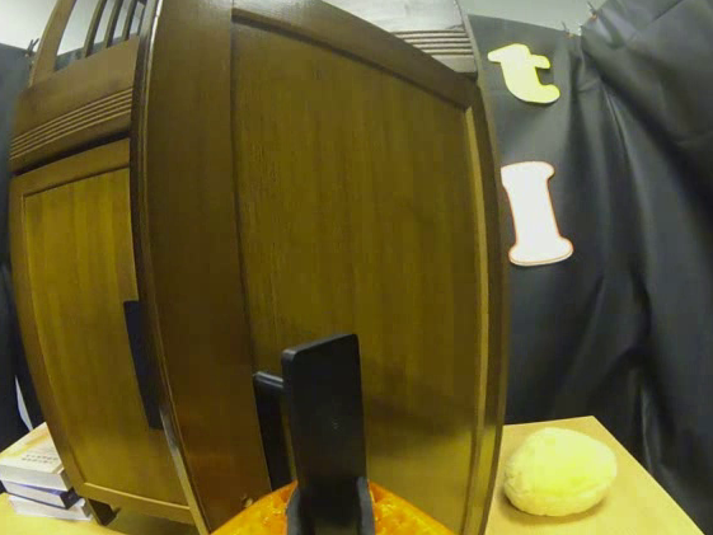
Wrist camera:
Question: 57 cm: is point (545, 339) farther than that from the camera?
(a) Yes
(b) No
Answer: a

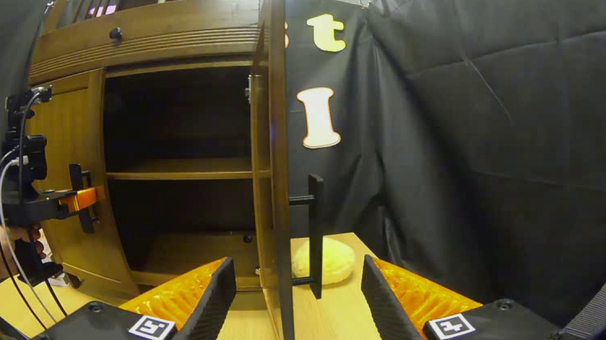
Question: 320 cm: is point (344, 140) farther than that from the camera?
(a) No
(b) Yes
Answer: a

